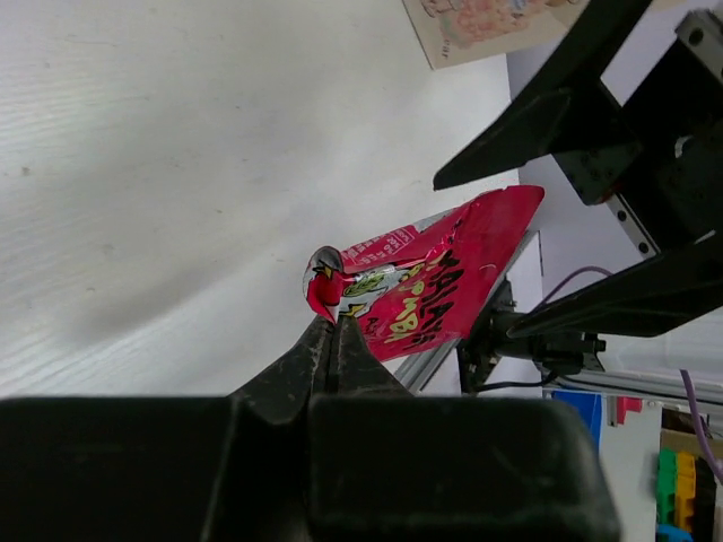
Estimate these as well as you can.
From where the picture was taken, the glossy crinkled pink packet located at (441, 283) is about seven inches away.
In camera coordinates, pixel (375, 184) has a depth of fifteen inches.
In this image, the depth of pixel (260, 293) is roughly eleven inches.
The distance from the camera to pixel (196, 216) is ten inches.
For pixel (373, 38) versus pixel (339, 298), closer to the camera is pixel (339, 298).
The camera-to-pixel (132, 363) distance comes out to eight inches.
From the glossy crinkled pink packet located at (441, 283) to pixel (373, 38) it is twelve inches.
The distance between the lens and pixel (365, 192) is fifteen inches.
